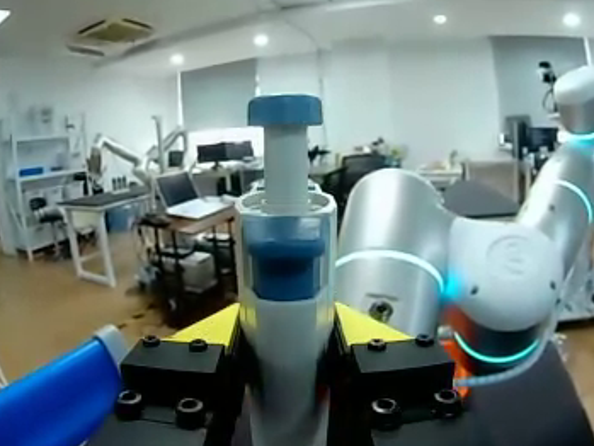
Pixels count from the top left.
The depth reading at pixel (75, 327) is 7.0 feet.
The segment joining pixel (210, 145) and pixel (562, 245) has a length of 19.4 feet.
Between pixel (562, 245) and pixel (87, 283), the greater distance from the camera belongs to pixel (87, 283).
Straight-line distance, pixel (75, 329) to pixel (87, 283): 3.0 feet.
